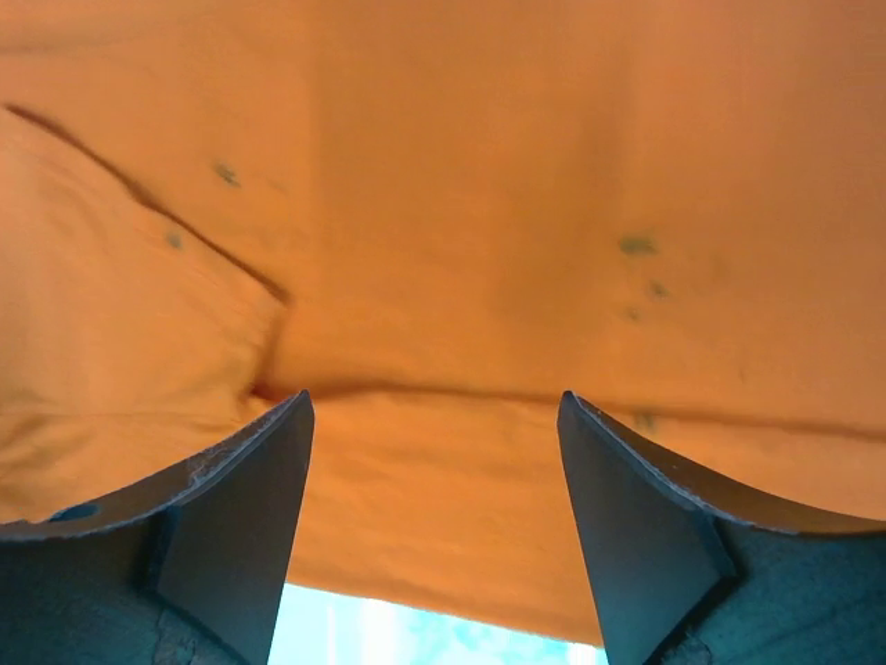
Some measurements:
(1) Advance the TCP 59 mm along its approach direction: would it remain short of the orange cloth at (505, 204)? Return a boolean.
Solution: true
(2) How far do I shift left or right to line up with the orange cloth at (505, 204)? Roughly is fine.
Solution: 3 cm right
